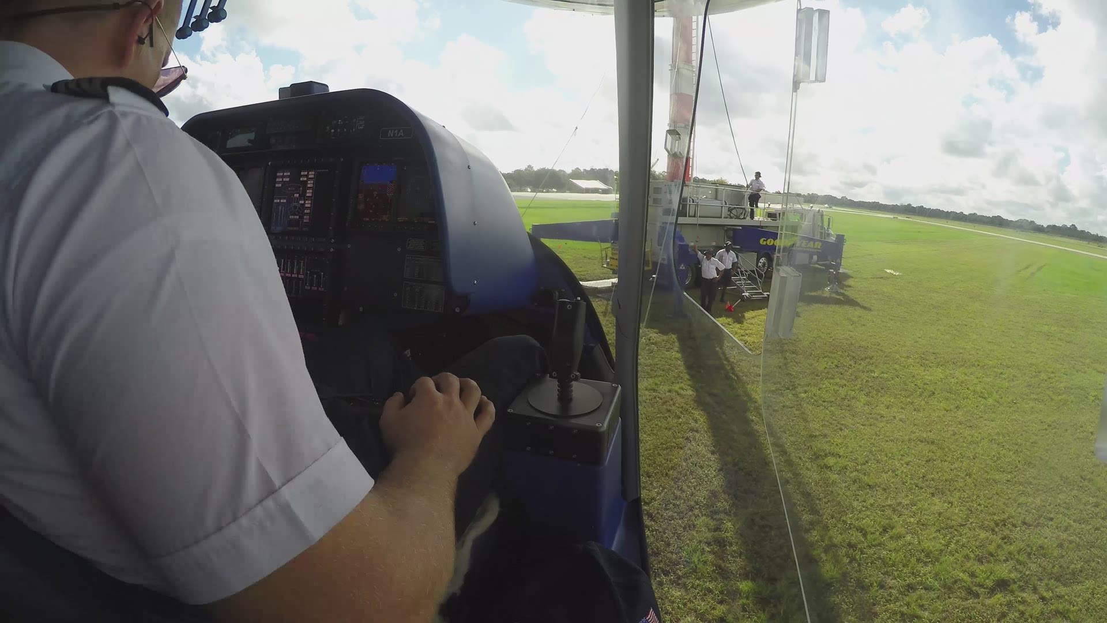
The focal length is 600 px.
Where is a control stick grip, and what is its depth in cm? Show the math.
Pixel: (567, 346)
Edges: (563, 401), (570, 300)
Size in pixels = √((570 − 563)² + (401 − 300)²) = 101 px
Actual size ≈ 14.0 cm
Depth = focal length × actual size ÷ size in pixels = 600 × 14.0 ÷ 101 = 83.2 cm
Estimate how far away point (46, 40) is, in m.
0.440
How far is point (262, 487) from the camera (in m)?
0.366
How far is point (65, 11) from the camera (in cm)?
44.2
